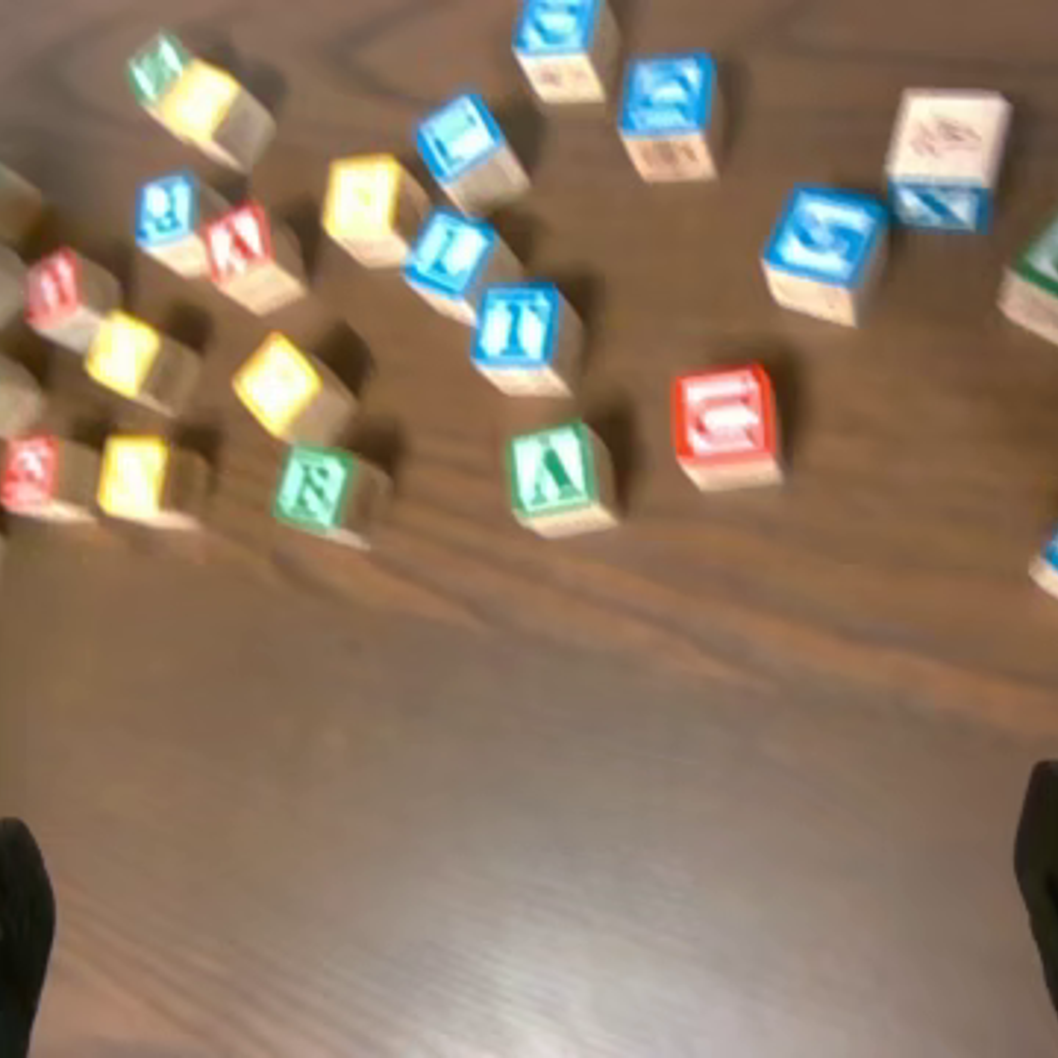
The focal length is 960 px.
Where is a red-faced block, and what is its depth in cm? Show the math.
Pixel: (724, 398)
Endpoints: (677, 434), (777, 423)
Span in the image = sqrt((777 - 677)^2 + (434 - 423)^2) = 101 px
Actual span ≈ 3.1 cm
Depth = focal length * actual span / span in the image = 960 * 3.1 / 101 = 29.5 cm
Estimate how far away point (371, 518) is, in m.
0.378
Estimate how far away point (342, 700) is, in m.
0.373
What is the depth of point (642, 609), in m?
0.335
